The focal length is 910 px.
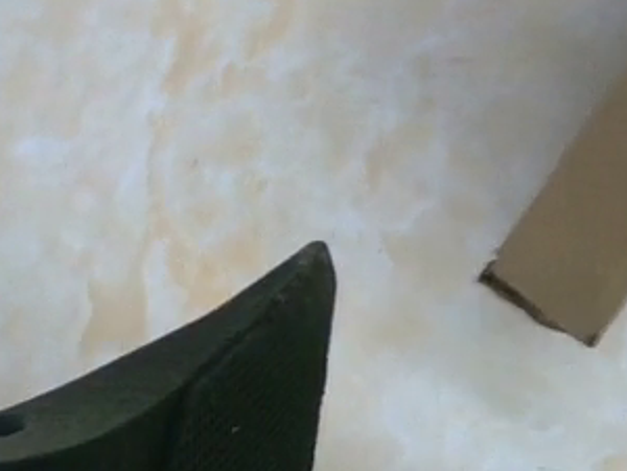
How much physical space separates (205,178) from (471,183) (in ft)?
0.35

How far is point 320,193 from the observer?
0.36 metres

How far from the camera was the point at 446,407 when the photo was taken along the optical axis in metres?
0.34

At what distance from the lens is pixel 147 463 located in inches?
3.20

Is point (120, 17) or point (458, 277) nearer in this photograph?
point (458, 277)

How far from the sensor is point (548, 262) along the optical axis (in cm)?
19.3

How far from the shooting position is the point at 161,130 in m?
0.38

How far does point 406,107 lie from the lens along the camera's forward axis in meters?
0.35

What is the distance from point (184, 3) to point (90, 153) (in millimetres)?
72

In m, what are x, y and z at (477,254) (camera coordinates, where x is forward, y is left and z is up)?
(0.339, -0.062, -0.007)

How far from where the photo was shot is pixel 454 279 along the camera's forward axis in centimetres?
34.2

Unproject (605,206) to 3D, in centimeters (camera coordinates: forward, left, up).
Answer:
(18.9, -6.3, 0.6)

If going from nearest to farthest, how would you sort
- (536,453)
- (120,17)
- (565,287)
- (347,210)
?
(565,287) < (536,453) < (347,210) < (120,17)

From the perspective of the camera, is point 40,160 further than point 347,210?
Yes

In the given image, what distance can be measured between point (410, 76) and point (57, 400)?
27.0 cm

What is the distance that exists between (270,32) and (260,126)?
1.48 inches

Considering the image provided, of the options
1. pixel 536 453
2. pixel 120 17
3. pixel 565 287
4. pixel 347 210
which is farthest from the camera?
pixel 120 17

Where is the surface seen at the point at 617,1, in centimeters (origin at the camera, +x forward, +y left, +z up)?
(31.7, -11.2, 8.7)

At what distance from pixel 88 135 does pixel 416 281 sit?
148 millimetres

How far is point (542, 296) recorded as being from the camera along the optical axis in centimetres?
19.4

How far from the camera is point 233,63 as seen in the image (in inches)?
14.59

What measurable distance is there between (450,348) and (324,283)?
8.16 inches

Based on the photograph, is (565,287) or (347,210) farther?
(347,210)
